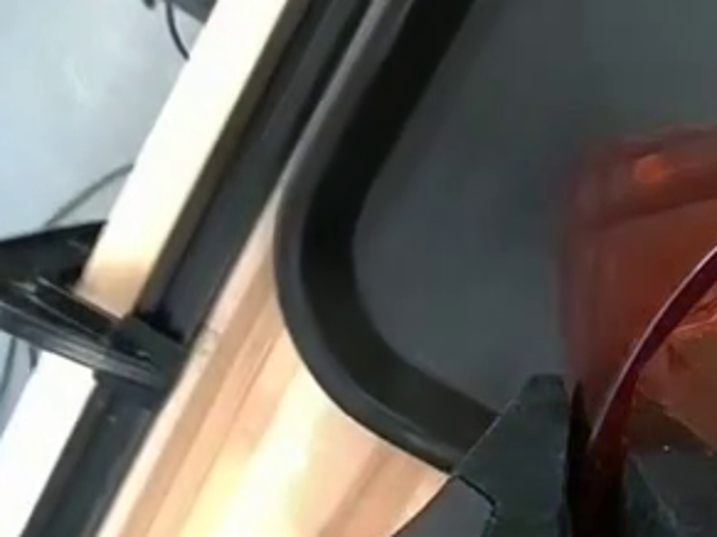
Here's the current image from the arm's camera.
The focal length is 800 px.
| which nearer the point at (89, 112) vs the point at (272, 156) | point at (272, 156) |
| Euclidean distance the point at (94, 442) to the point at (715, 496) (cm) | 25.6 |
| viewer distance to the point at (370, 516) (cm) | 29.0 |
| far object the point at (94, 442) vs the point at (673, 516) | point at (94, 442) |
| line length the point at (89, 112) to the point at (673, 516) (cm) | 118.5 |
